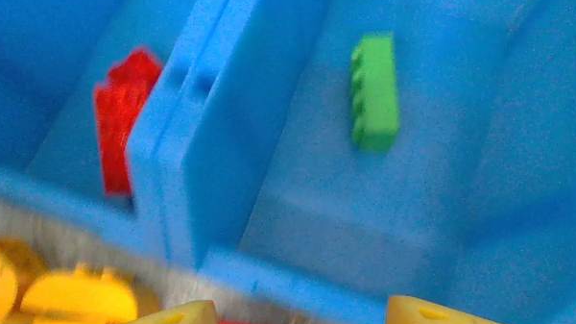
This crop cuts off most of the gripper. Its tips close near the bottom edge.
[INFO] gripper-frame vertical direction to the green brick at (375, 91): up
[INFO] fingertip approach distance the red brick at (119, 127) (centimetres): 13.8
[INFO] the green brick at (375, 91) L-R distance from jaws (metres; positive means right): +0.045
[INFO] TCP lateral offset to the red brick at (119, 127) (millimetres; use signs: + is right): -104
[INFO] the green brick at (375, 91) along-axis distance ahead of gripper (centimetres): 14.7
